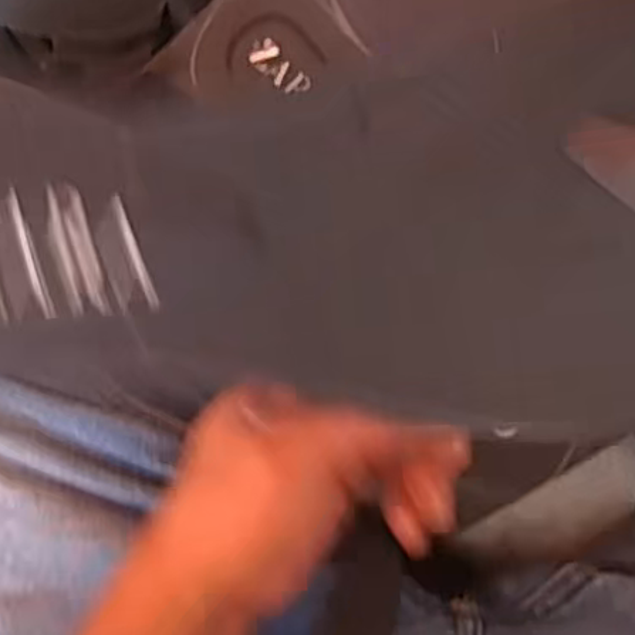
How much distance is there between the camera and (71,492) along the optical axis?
369mm

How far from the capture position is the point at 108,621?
11.98 inches

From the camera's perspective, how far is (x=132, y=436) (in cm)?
36.7

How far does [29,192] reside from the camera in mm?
199

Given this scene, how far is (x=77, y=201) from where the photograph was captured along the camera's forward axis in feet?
0.661

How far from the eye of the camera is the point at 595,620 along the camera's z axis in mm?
395

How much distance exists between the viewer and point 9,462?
1.206ft
